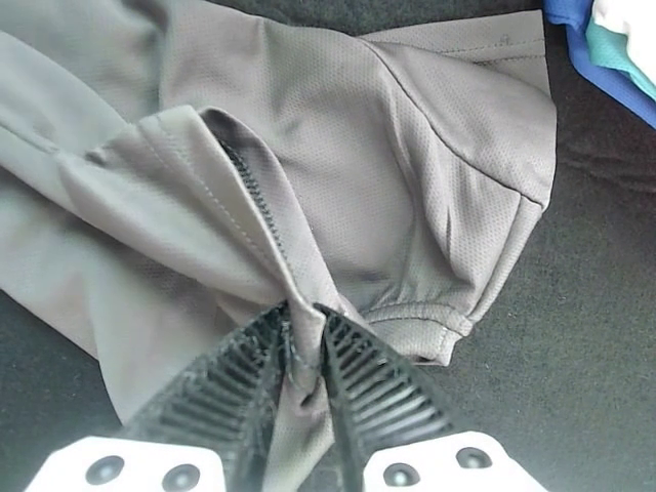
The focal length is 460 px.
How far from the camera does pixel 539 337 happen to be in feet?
0.72

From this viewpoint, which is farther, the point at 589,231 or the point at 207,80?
the point at 589,231

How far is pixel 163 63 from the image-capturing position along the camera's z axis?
157 millimetres

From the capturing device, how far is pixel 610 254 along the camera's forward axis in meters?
0.22

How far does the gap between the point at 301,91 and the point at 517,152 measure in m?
0.08

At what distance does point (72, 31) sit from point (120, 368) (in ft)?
0.38

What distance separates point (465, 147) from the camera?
156mm

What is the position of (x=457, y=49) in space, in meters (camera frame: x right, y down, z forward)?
(0.047, -0.080, 0.188)

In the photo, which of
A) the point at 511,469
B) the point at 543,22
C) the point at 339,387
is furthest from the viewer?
the point at 543,22

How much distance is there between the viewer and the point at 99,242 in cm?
15.1

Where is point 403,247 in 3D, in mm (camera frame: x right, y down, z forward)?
(22, 0, 165)

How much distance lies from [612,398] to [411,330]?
140mm

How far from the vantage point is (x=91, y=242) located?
151 mm

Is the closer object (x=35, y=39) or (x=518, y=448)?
(x=35, y=39)

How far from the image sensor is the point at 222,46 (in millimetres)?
166

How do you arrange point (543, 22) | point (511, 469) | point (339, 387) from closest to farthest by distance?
point (511, 469), point (339, 387), point (543, 22)

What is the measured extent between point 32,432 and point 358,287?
152 mm

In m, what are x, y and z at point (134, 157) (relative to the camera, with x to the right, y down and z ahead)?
(-0.058, -0.025, 0.130)

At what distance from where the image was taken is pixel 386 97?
0.15 metres

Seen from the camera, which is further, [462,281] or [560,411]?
[560,411]

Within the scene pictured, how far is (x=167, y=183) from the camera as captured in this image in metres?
0.13

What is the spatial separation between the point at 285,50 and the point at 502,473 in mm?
151

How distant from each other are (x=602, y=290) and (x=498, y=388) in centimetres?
6.8
